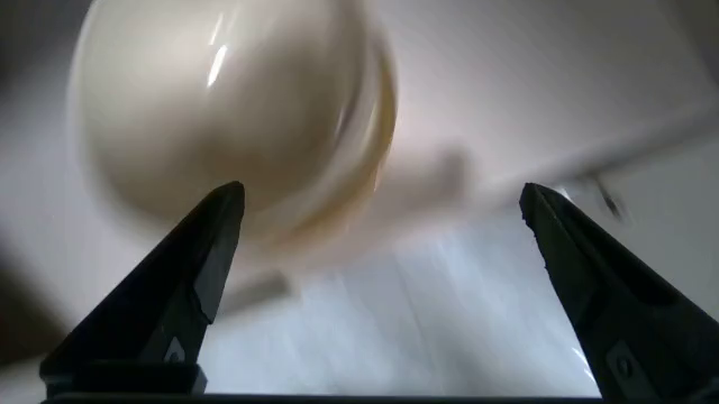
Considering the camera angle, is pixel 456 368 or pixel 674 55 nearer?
pixel 674 55

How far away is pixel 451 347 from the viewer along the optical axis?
0.57 m

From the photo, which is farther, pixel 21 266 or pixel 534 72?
pixel 21 266

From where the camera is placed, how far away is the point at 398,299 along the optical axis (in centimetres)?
59.5

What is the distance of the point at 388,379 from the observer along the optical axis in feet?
1.96

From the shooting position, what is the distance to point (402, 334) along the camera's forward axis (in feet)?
1.94

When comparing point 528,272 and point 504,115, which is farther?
point 528,272

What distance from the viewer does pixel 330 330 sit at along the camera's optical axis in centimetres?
63.0

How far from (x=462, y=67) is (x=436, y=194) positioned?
0.07 meters

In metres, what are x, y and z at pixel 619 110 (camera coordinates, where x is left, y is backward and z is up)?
(-0.119, -0.165, 0.041)

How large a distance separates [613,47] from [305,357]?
62.4 centimetres

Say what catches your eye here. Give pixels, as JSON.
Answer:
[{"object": "stacked bowls", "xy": [235, 124]}]

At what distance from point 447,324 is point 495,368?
91mm

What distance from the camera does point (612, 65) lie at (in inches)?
6.54

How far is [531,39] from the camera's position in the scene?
17.8 cm

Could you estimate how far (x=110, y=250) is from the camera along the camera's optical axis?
0.26 meters

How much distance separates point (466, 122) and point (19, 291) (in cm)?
33.6

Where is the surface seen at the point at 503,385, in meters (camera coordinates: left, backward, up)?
(-0.217, -0.541, -0.272)
